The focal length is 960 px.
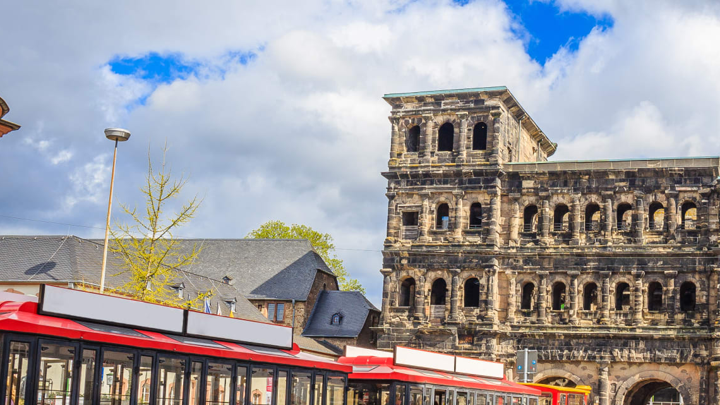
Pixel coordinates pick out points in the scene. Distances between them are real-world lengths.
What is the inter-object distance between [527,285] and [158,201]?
2491cm

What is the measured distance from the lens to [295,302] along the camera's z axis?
57571 mm

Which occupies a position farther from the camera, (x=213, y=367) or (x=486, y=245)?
(x=486, y=245)

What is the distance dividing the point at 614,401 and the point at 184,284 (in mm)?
23298

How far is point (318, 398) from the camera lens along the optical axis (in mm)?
15056

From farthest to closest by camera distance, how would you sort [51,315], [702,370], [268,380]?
1. [702,370]
2. [268,380]
3. [51,315]

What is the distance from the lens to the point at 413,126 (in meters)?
52.6

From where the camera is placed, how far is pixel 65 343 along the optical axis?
1132 centimetres

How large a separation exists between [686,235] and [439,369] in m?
34.1

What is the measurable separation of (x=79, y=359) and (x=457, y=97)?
1632 inches

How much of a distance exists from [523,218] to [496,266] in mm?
3340

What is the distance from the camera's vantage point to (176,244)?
59336 millimetres

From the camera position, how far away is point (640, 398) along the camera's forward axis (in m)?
51.3

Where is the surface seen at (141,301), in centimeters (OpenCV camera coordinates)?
(-287, 130, 1279)

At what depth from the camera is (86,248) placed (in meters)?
54.7

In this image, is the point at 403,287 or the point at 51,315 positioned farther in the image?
the point at 403,287

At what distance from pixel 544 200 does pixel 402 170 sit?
767 centimetres

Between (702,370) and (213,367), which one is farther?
(702,370)

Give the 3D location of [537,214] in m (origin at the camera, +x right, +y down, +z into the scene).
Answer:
(9.40, 0.64, 50.85)

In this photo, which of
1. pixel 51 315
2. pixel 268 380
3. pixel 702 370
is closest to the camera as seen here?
pixel 51 315

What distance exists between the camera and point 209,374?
13.0 meters

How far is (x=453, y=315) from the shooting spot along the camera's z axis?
49719 millimetres

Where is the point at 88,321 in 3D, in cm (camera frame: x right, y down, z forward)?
(-336, 148, 1201)
